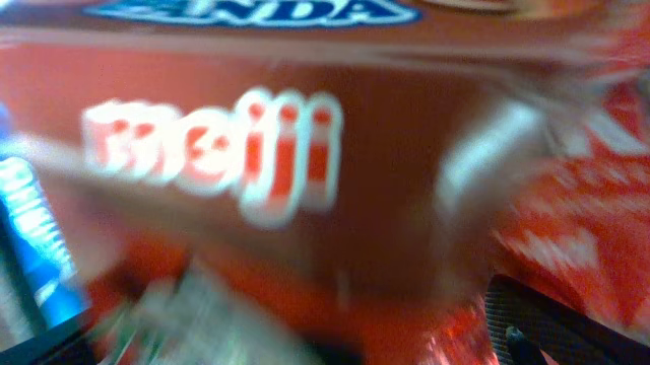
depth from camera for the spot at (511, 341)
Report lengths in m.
The spot at (511, 341) sits about 0.080 m away.
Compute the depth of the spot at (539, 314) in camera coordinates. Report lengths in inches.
It's 2.8 in away.
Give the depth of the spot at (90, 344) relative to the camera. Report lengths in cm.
The depth is 6.7 cm.
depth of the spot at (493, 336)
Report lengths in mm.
88 mm or so.
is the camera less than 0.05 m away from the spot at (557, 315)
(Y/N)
N
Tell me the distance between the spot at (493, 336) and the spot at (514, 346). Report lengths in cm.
Estimated: 0.9 cm.
